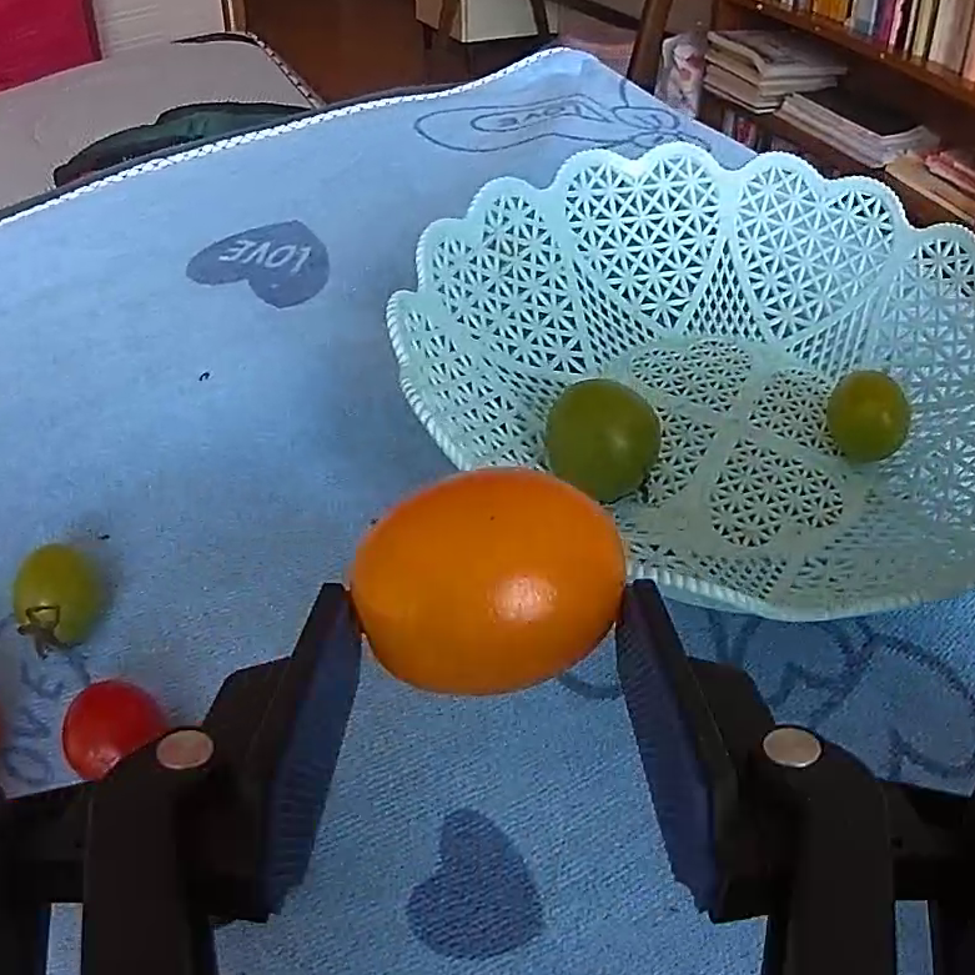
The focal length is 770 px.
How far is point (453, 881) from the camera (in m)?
0.15
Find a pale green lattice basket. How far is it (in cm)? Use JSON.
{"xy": [745, 232], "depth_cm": 29.3}
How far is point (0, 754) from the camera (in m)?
0.17
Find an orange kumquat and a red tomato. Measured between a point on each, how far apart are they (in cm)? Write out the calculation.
Orange kumquat: pixel (488, 581), depth ≈ 10.5 cm
Red tomato: pixel (110, 725), depth ≈ 15.6 cm
Gap in the image plane ≈ 10.4 cm
Depth gap = 15.6 - 10.5 = 5.1 cm
Straight-line distance = √(gap in the image plane² + depth gap²) = √(10.4² + 5.1²) = 11.6 cm
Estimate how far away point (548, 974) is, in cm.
13.6
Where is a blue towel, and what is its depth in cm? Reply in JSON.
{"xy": [120, 381], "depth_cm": 27.6}
